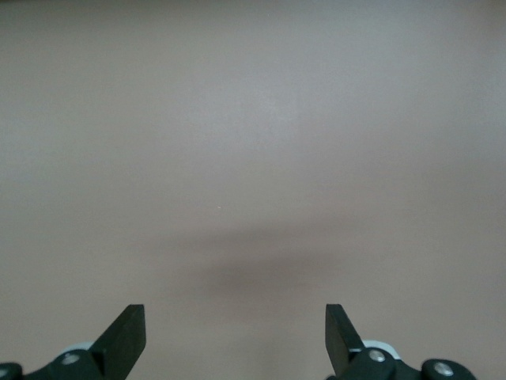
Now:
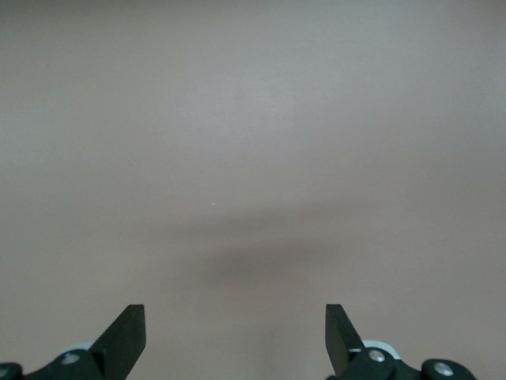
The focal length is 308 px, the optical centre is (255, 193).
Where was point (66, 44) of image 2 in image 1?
[81, 52]
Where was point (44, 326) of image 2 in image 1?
[48, 327]
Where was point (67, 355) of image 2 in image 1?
on the gripper
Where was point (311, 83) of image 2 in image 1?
[315, 93]
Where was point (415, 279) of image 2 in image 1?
[415, 284]
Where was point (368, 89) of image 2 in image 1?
[370, 100]
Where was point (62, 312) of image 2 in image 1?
[67, 313]
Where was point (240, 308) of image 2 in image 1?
[243, 311]
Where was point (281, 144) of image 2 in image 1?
[285, 151]
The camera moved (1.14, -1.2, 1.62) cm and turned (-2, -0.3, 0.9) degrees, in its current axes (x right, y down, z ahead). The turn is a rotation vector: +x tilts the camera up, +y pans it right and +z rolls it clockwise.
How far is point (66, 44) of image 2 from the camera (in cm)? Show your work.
Match in image 1: (81, 52)
Lens distortion: small
Without the rotation = (81, 52) rotated by (2, 0.3, -0.9) degrees = (78, 42)
Parallax in x = 78 - 66 = 12 px
Pixels from centre = 78 - 255 = -177 px
Depth = (focal length × move right - pixels from centre × move ahead) / parallax = (308 × 1.14 - (-177) × 1.62) / 12 = (351.12 - (-286.74)) / 12 = 637.86 / 12 = 53.2 cm
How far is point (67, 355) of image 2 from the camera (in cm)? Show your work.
Match in image 1: it moves with the camera, so can't triangulate
Depth by eye ≈ 10.4 cm
